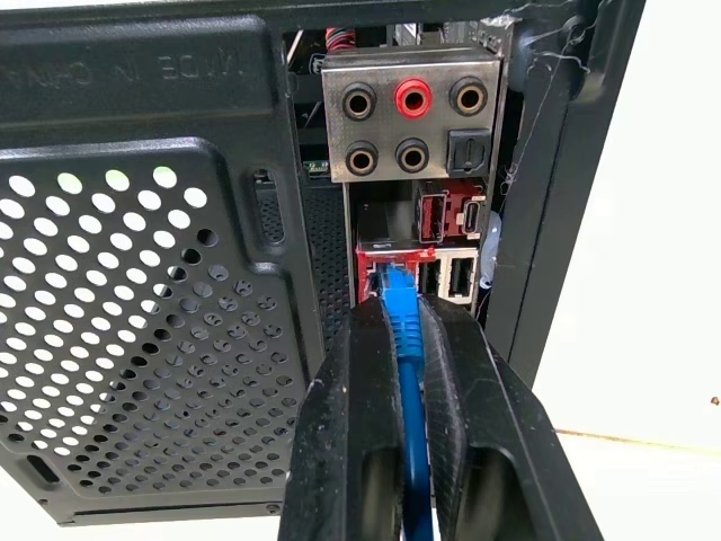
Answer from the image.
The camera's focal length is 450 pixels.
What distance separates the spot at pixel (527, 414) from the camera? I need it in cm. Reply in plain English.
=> It's about 6.3 centimeters away.
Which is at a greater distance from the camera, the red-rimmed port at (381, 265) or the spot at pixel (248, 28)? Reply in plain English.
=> The red-rimmed port at (381, 265), it's more distant.
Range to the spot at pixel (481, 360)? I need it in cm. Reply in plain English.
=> 7.0 centimeters, roughly.
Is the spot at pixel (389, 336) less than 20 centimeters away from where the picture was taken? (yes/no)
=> yes
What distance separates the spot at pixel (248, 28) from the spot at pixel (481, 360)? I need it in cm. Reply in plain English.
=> I get 7.2 centimeters.
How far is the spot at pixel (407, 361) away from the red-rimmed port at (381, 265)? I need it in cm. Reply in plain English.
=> They're about 3.4 centimeters apart.
